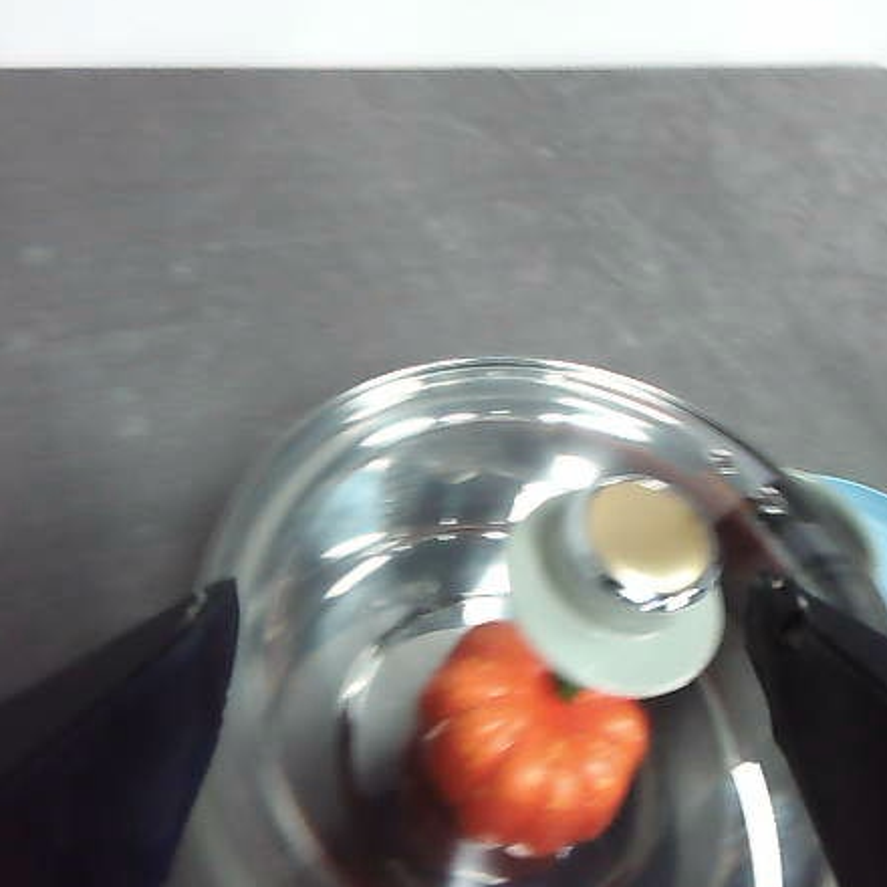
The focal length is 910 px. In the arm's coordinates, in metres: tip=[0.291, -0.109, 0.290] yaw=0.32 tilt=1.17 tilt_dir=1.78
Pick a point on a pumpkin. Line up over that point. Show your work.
Pumpkin: pixel (523, 752)
Going straight down, the gripper lands: below the image
Error right in the image: about 0.049 m
Error up in the image: about 0.061 m
Image right, in the arm's axes = (cos(yaw), sin(yaw)) = (cos(0.32), sin(0.32)) = (0.949, 0.315)
Image up, in the arm's axes = (-sin(yaw), cos(yaw)) = (-0.315, 0.949)
Move = error right * image right + error up * image up = 0.049 * (0.949, 0.315) + 0.061 * (-0.315, 0.949) = (0.027, 0.073) m
Goal = tip + move = (0.291, -0.109) + (0.027, 0.073) = (0.318, -0.036) m
Length of the move = sqrt(0.027^2 + 0.073^2) = 0.078 m
Lined up already (within 0.02 m)? 0.078 >= 0.02, so no
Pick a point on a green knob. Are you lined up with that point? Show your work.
Green knob: pixel (623, 581)
Going straight down, the gripper lands: below the image
Error right in the image: about 0.056 m
Error up in the image: about 0.072 m
Image right, in the arm's axes = (cos(yaw), sin(yaw)) = (cos(0.32), sin(0.32)) = (0.949, 0.315)
Image up, in the arm's axes = (-sin(yaw), cos(yaw)) = (-0.315, 0.949)
Move = error right * image right + error up * image up = 0.056 * (0.949, 0.315) + 0.072 * (-0.315, 0.949) = (0.030, 0.086) m
Goal = tip + move = (0.291, -0.109) + (0.030, 0.086) = (0.321, -0.023) m
Length of the move = sqrt(0.030^2 + 0.086^2) = 0.091 m
Lined up (within 0.02 m)? 0.091 >= 0.02, so no
